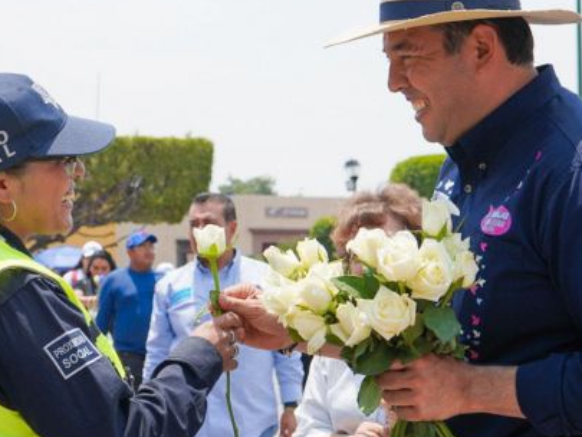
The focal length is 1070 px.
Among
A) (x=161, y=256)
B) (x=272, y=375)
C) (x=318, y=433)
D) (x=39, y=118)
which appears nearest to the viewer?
(x=39, y=118)

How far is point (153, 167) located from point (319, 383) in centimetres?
3994

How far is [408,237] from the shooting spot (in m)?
2.42

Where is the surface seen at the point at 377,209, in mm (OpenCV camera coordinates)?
(364, -40, 4507)

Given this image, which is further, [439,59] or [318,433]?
[318,433]

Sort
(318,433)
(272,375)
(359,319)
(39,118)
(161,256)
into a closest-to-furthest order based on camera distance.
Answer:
(359,319) < (39,118) < (318,433) < (272,375) < (161,256)

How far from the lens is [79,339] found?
2.58m

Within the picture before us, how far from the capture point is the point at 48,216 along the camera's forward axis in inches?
115

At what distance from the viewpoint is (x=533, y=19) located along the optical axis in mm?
2844

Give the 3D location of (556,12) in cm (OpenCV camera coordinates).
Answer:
(69, -53, 276)

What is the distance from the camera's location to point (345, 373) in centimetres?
440

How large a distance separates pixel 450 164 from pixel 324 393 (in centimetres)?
168

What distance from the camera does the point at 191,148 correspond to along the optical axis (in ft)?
145

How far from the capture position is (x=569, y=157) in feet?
8.11

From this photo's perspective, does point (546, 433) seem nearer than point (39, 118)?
Yes

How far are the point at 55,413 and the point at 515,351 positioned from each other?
1.10 metres

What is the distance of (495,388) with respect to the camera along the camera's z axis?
2.41m

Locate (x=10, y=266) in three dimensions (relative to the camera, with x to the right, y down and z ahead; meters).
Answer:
(-0.69, 0.12, 2.60)

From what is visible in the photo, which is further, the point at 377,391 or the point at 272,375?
the point at 272,375

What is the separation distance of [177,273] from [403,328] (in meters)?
4.97

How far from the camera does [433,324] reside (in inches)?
92.2

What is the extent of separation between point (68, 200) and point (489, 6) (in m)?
1.26

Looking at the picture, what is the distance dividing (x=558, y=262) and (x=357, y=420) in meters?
2.07
